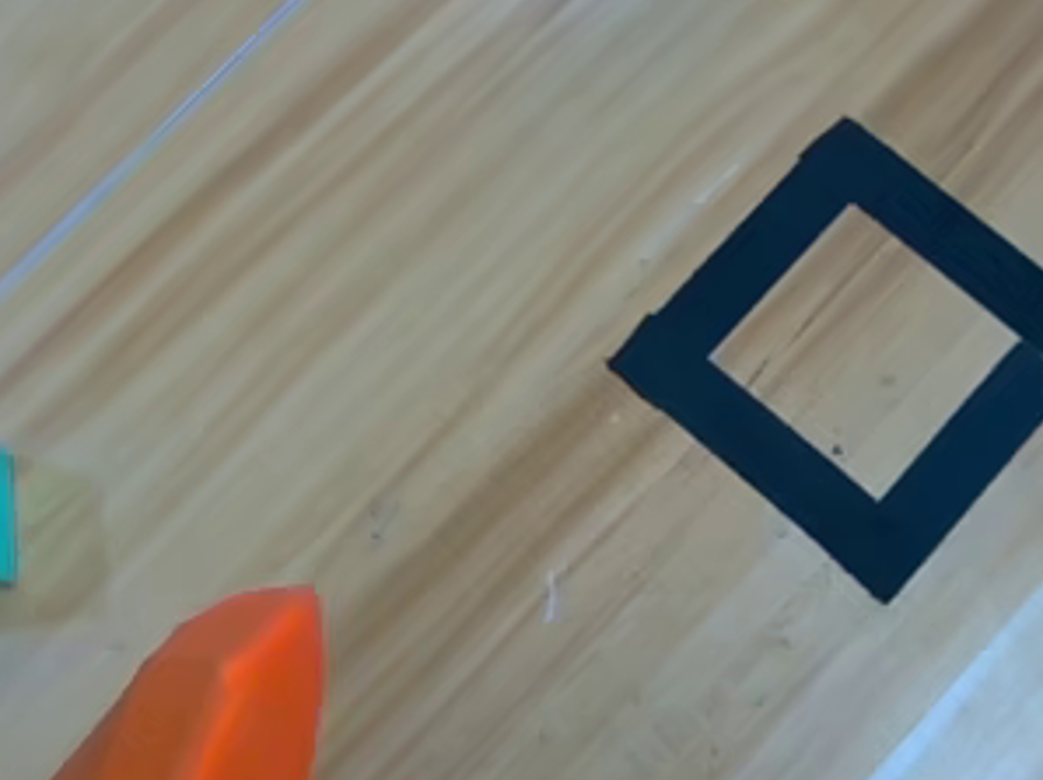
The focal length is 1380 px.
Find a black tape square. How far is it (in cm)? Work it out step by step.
Position in the image: (887, 536)
Edges: (730, 236), (1001, 468)
Span in pixels = sqrt((1001 - 730)^2 + (468 - 236)^2) = 357 px
True span ≈ 10.1 cm
Depth = focal length * true span / span in pixels = 1380 * 10.1 / 357 = 39.0 cm
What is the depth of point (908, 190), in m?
0.39
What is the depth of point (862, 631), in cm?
36.8
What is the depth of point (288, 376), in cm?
39.7
